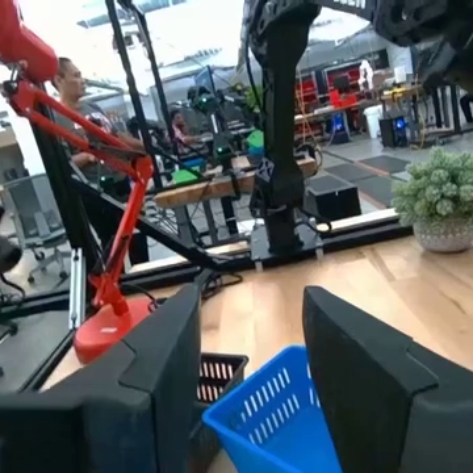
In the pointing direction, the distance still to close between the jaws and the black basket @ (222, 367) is 245 millimeters.
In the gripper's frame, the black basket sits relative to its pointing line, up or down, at 206 millimeters down.
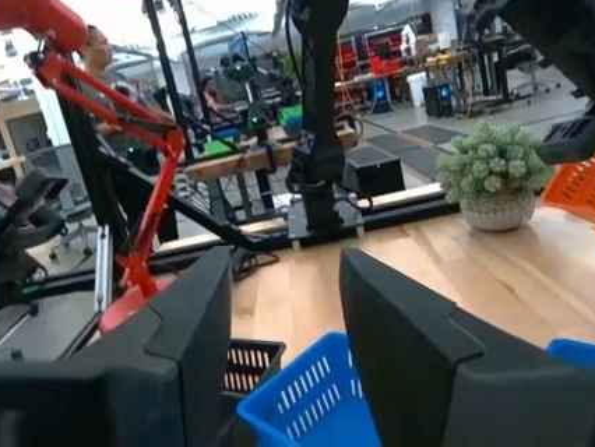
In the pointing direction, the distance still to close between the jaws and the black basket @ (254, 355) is 239 millimeters.
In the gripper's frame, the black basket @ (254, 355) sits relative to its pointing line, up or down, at 225 millimeters down.
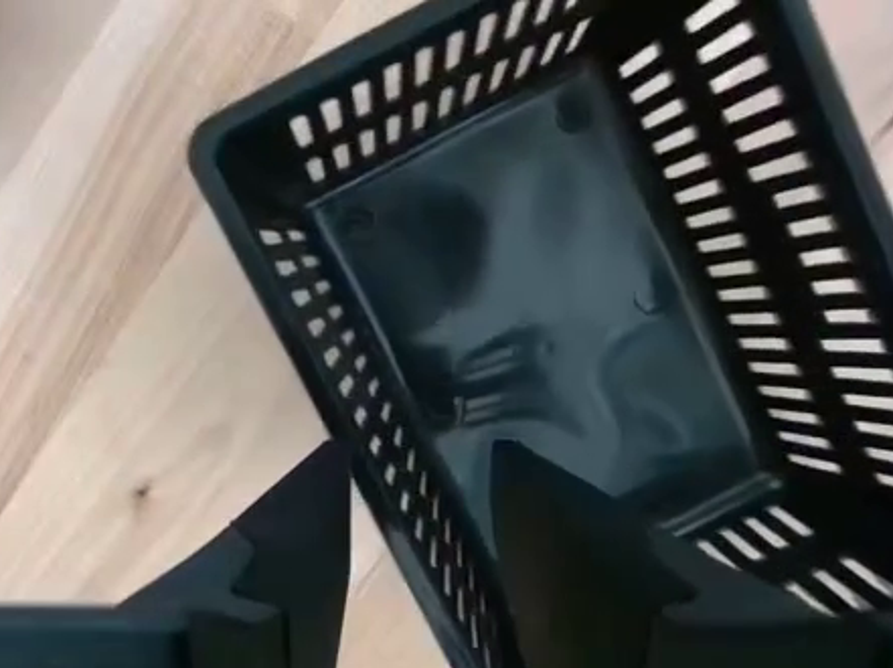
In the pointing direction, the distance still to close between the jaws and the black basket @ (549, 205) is 89 millimeters.
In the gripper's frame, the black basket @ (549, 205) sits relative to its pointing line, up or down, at 33 millimeters up.
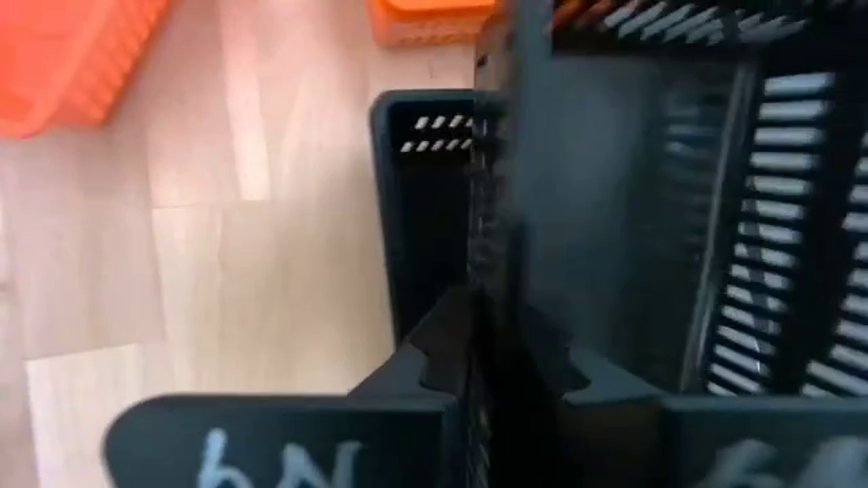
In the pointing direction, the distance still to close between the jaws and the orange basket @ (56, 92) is 65 millimeters.
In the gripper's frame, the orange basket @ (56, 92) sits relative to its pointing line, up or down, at 52 millimeters up.
